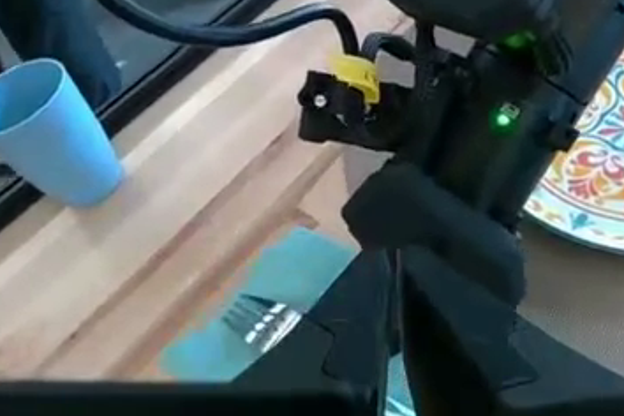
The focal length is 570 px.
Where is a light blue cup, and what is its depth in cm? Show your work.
Location: (30, 120)
Edges: (9, 165), (91, 110)
Size in the image = √((91 − 9)² + (165 − 110)²) = 99 px
Real size ≈ 7.0 cm
Depth = focal length × real size / size in the image = 570 × 7.0 / 99 = 40.3 cm
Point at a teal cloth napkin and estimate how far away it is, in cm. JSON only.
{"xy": [293, 270], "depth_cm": 36.0}
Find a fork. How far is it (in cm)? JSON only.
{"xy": [261, 319], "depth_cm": 34.4}
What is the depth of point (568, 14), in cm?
18.7
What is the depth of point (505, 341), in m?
0.067
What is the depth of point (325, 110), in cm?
23.8
